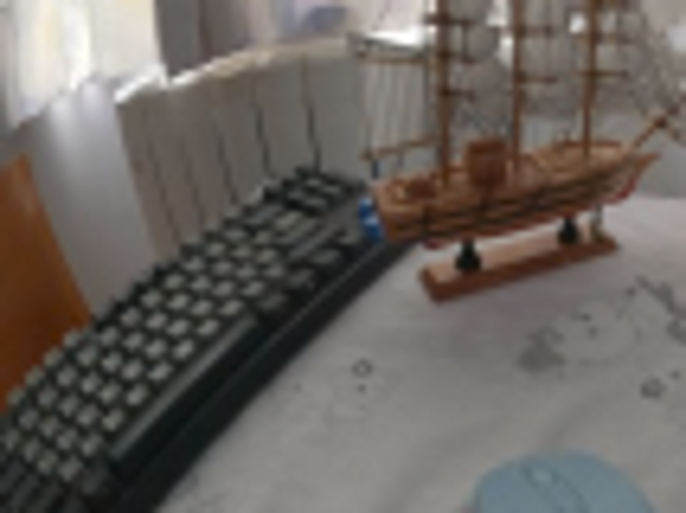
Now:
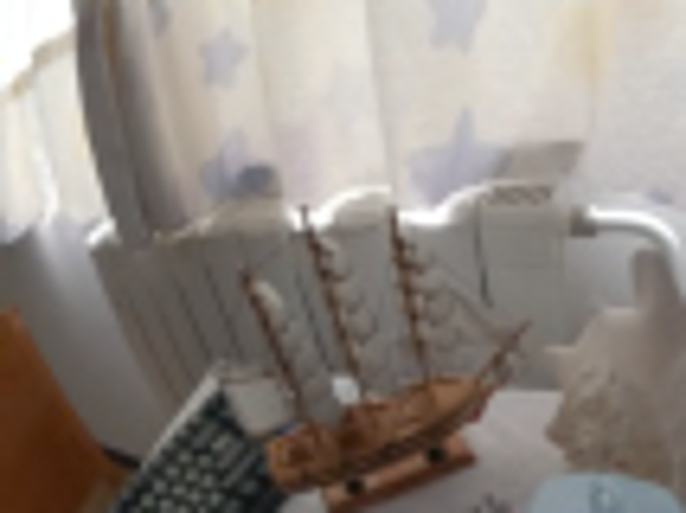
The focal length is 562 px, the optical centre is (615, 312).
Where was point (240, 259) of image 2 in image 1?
[299, 92]
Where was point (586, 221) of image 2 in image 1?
out of view
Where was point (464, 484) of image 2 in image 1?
[608, 268]
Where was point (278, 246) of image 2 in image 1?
[351, 74]
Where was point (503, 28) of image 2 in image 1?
out of view
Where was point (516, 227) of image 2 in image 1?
hidden
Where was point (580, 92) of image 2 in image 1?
out of view
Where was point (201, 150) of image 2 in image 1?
out of view
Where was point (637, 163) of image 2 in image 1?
out of view
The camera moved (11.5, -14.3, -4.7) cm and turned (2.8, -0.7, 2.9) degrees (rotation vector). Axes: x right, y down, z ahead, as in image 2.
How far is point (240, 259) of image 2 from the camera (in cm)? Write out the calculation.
In image 1: (299, 92)
Lens distortion: too large to triangulate
Depth by eye: about 61.2 cm
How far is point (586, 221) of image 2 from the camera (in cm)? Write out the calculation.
In image 1: out of view, so can't triangulate
Depth by eye: about 60.8 cm
